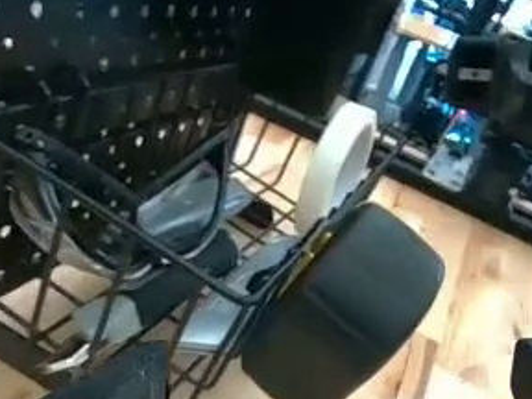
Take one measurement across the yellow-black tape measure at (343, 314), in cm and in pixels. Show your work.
Real span: about 4.9 cm
Opposite edges: (294, 276), (394, 355)
Apparent span = sqrt((394 - 294)^2 + (355 - 276)^2) = 127 px
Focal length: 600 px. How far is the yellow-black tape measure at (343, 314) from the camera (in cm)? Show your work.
Depth = focal length * real span / apparent span = 600 * 4.9 / 127 = 23.1 cm
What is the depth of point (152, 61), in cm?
31.8
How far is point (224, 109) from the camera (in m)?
0.427
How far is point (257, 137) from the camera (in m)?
0.648
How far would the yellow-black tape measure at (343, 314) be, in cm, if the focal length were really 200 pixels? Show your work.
Depth = focal length * real span / apparent span = 200 * 4.9 / 127 = 7.7 cm
